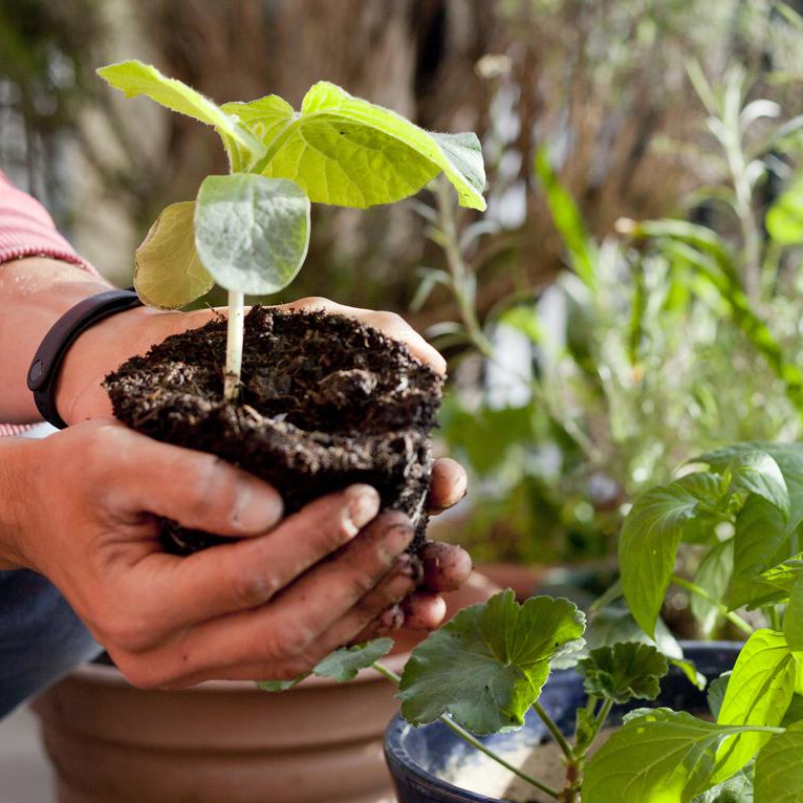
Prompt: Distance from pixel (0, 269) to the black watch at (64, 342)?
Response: 10.8 centimeters

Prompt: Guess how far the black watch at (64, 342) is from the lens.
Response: 66.5 centimeters

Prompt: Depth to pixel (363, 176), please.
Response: 58.5 centimeters

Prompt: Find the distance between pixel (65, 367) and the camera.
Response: 66.4 centimeters

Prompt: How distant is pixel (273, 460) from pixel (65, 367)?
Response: 18.0 centimeters

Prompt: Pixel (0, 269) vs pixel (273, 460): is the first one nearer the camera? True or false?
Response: False

